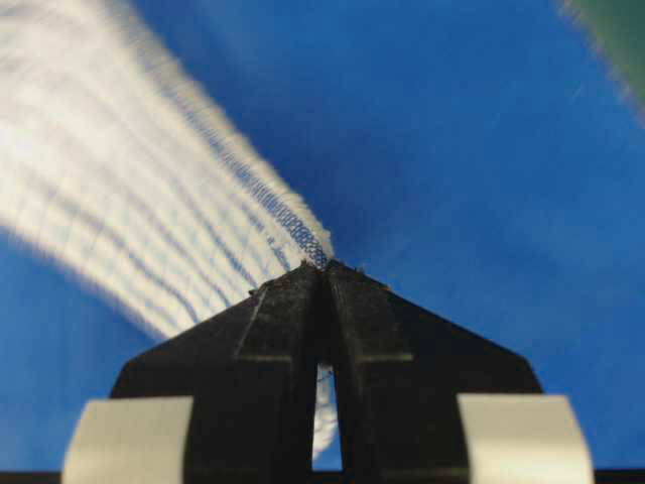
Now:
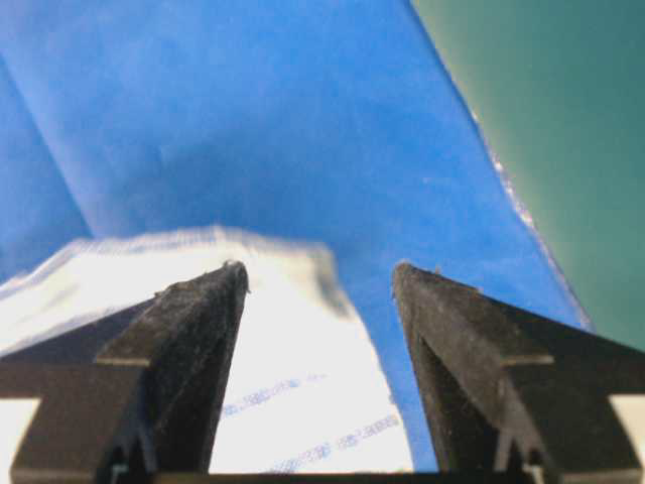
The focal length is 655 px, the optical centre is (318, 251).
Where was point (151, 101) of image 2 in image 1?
out of view
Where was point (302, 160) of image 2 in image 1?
out of view
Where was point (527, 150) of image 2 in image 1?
out of view
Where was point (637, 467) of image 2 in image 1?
on the gripper
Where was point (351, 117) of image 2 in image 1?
out of view
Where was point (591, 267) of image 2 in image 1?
out of view
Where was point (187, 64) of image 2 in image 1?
out of view
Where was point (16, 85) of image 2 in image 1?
out of view
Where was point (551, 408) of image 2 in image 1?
on the gripper
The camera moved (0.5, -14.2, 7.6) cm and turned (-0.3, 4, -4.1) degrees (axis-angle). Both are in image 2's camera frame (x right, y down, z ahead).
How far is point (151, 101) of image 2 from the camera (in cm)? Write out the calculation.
Same point in image 1: out of view, so can't triangulate
Depth ~ 28.4 cm
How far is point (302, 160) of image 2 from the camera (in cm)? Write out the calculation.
Same point in image 1: out of view, so can't triangulate
Depth ~ 28.6 cm
